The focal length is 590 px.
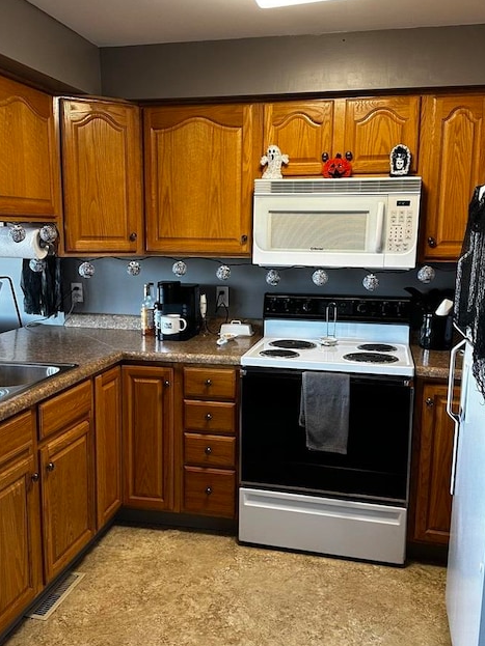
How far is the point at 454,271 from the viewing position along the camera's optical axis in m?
3.04

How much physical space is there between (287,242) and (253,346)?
1.78 ft

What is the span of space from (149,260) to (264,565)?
5.71 feet

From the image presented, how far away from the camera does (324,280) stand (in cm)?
309

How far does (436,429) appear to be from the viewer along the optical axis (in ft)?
8.40

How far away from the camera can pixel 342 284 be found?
3.17 meters

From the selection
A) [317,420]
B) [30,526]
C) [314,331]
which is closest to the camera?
[30,526]

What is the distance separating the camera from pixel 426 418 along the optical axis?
8.41 ft

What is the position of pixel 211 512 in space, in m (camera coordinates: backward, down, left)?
(-2.86, 0.93, 0.15)

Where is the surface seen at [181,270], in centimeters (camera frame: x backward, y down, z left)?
(-315, -29, 33)

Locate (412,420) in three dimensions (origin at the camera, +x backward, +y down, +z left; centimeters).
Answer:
(-257, 43, -74)

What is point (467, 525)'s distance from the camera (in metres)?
1.84

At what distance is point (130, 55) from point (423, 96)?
1.47 meters

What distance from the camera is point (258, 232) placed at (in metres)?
2.89

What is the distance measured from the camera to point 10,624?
206cm

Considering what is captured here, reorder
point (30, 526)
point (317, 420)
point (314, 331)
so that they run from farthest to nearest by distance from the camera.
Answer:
point (314, 331), point (317, 420), point (30, 526)

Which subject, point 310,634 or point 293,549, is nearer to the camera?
point 310,634

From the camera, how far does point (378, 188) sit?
2.73m

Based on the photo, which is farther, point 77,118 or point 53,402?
point 77,118

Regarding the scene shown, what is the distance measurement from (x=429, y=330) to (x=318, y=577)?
1.26 metres

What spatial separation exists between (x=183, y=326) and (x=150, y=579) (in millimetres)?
1216

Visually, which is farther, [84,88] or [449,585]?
[84,88]

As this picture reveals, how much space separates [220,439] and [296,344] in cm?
61
